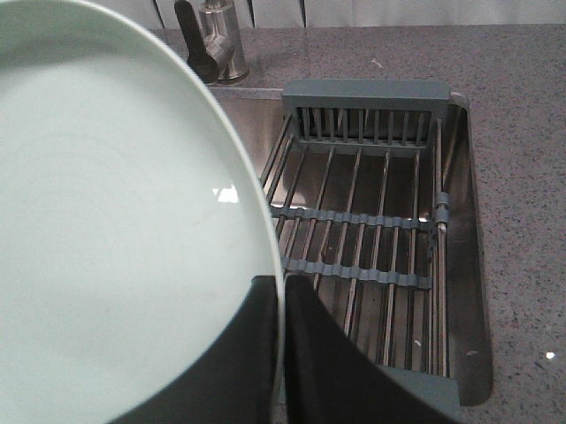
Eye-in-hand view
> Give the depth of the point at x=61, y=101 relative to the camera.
around 147 mm
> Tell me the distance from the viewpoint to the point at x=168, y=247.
around 139 mm
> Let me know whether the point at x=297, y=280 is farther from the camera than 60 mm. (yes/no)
yes
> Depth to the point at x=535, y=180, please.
around 365 mm
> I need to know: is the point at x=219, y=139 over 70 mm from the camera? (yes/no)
yes
